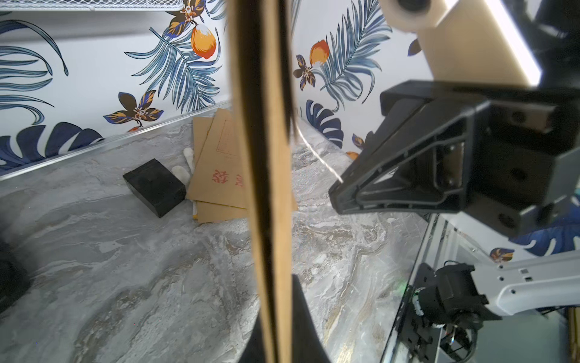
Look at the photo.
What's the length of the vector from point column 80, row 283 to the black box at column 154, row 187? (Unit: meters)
Approx. 0.174 meters

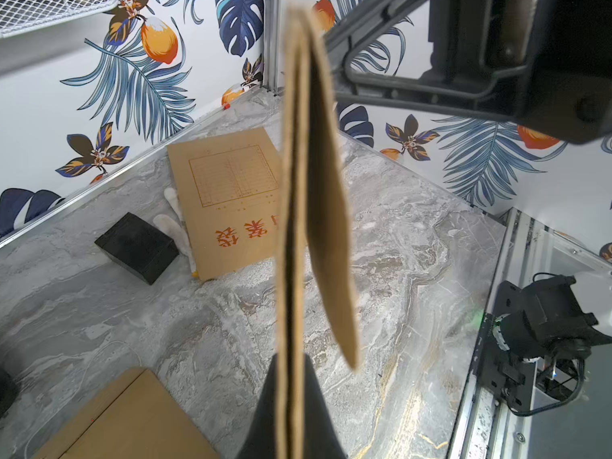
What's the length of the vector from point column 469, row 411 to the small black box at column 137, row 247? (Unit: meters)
Approx. 0.551 meters

